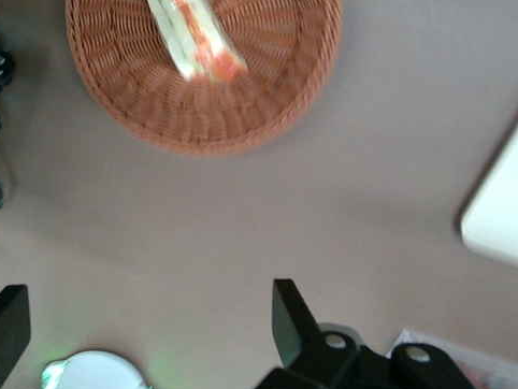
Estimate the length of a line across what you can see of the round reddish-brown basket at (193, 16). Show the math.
Real size ≈ 29.1 cm
Endpoints: (67, 16), (341, 16)
Size in pixels = 341 - 67 = 274 px
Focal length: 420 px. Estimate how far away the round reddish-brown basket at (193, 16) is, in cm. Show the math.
Distance from the camera = focal length · real size / size in pixels = 420 · 29.1 / 274 = 44.6 cm
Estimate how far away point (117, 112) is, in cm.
48.4
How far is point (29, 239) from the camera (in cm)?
61.7
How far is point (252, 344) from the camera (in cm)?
64.3
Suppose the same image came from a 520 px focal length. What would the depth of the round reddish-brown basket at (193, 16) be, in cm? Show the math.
Distance from the camera = focal length · real size / size in pixels = 520 · 29.1 / 274 = 55.2 cm
